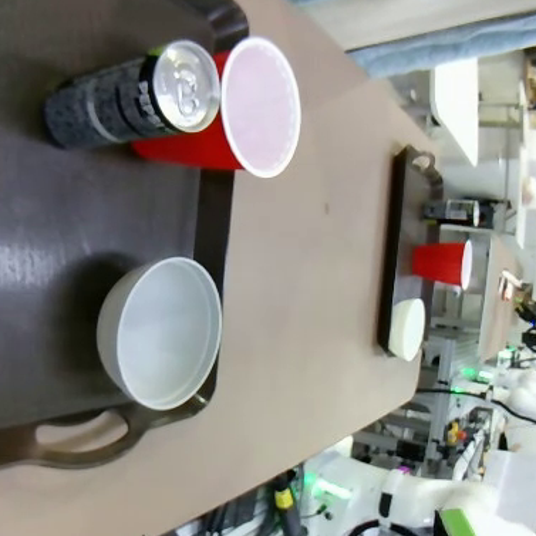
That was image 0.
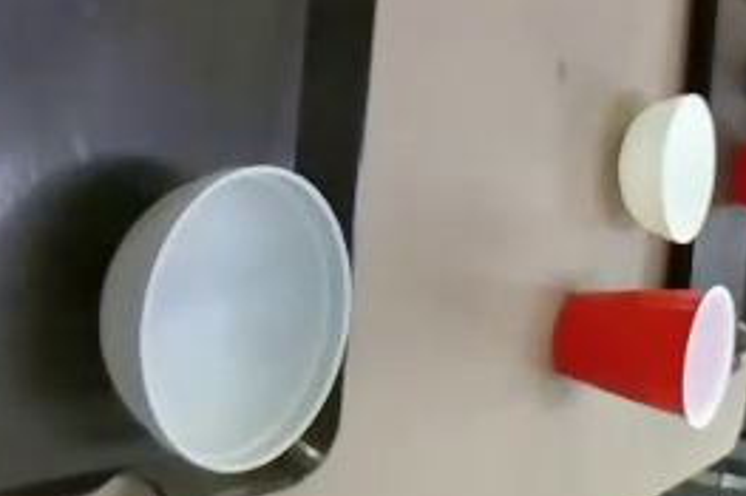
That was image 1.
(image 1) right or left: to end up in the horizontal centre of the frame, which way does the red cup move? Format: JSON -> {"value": "left"}
